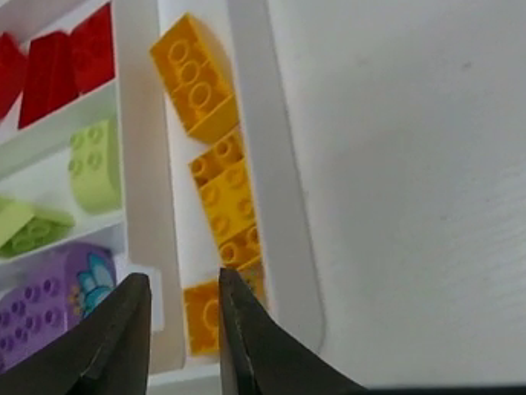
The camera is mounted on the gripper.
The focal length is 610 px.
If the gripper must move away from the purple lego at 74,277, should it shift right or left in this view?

Right

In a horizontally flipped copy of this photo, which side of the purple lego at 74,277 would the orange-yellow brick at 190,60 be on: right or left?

Left

